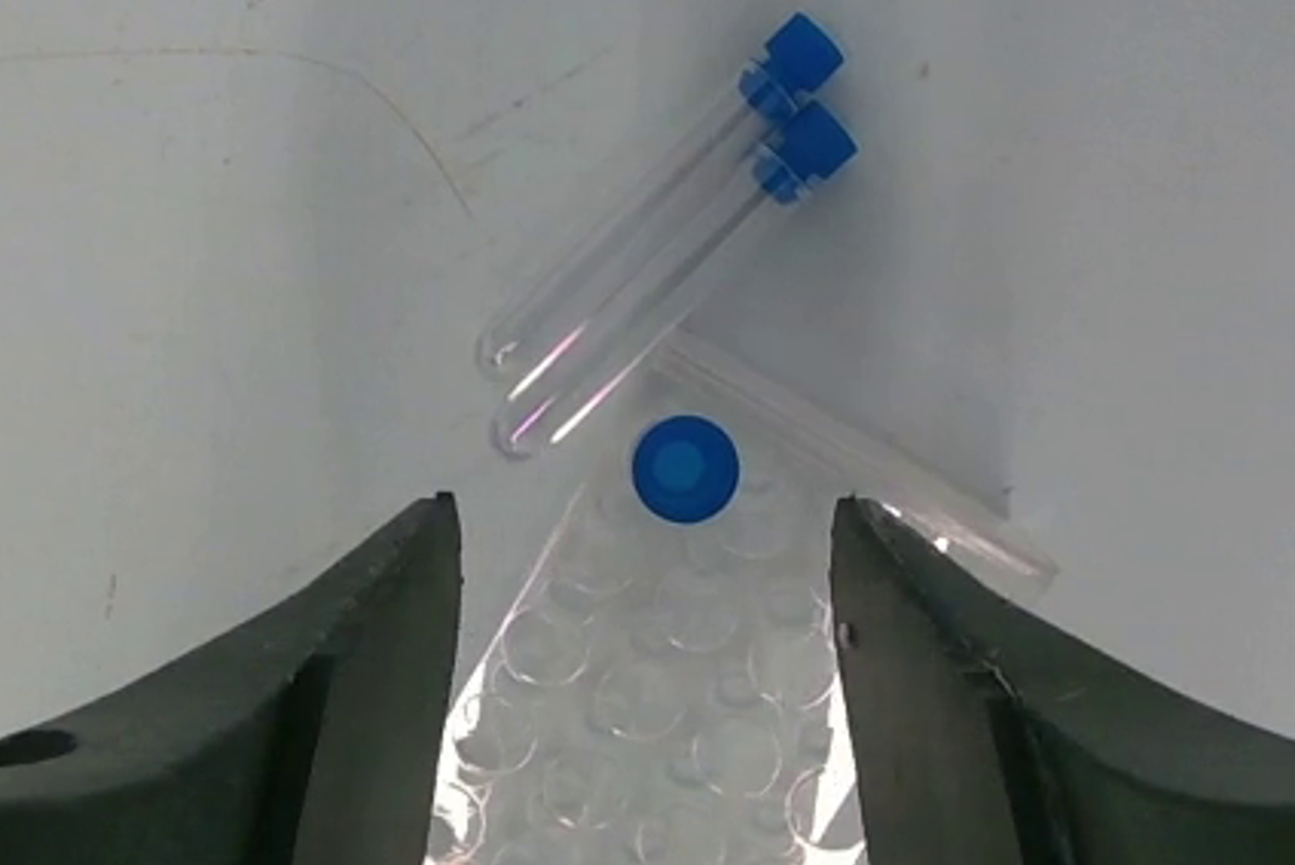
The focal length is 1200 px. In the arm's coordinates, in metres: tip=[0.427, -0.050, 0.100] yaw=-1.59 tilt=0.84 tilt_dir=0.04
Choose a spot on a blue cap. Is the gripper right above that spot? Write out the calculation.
Blue cap: pixel (682, 456)
Going straight down, the gripper lands at: (674, 457)
Error right in the image ≈ 0.001 m
Error up in the image ≈ 0.000 m
Image right, in the arm's axes = (cos(yaw), sin(yaw)) = (cos(-1.59), sin(-1.59)) = (-0.019, -1.000)
Image up, in the arm's axes = (-sin(yaw), cos(yaw)) = (1.000, -0.019)
Move = error right * image right + error up * image up = 0.001 * (-0.019, -1.000) + 0.000 * (1.000, -0.019) = (0.000, -0.001) m
Target = tip + move = (0.427, -0.050) + (0.000, -0.001) = (0.427, -0.051) m
Distance to move = sqrt(0.000^2 + (-0.001)^2) = 0.001 m
Lined up (within 0.02 m)? 0.001 < 0.02, so yes
